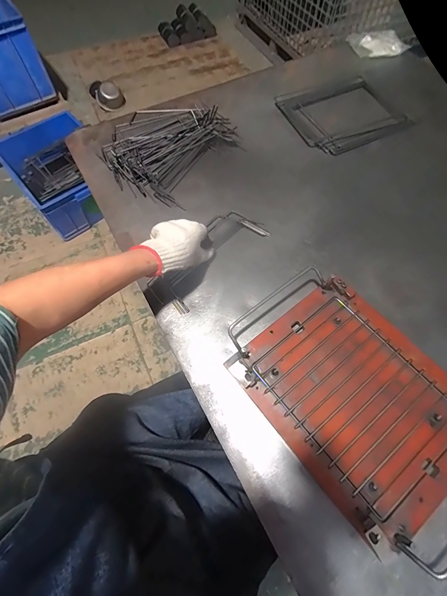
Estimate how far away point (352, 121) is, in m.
0.706
